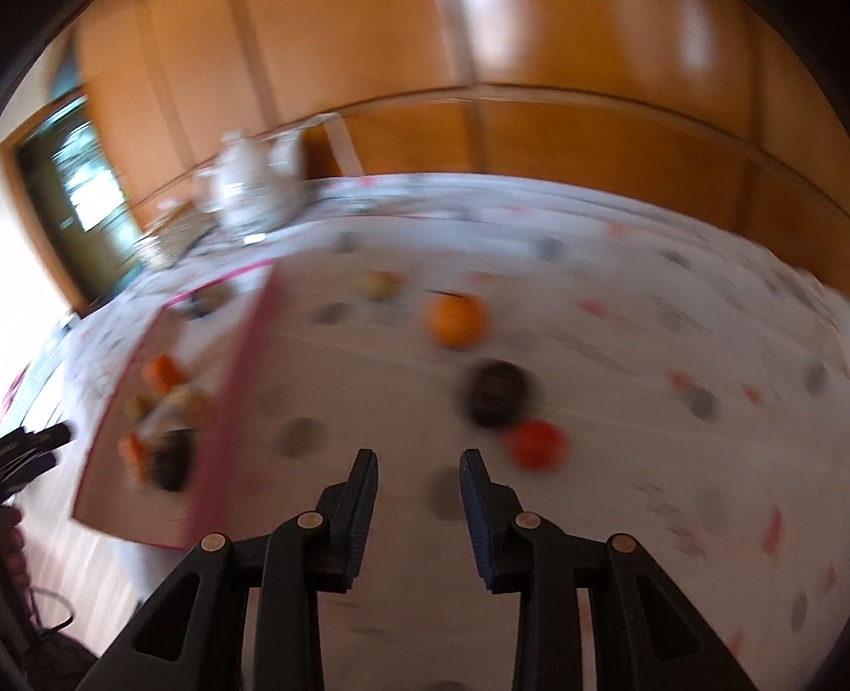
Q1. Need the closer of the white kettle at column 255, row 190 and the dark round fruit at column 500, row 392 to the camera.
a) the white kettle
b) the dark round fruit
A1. b

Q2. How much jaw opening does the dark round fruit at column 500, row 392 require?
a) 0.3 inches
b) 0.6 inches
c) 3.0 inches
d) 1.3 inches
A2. d

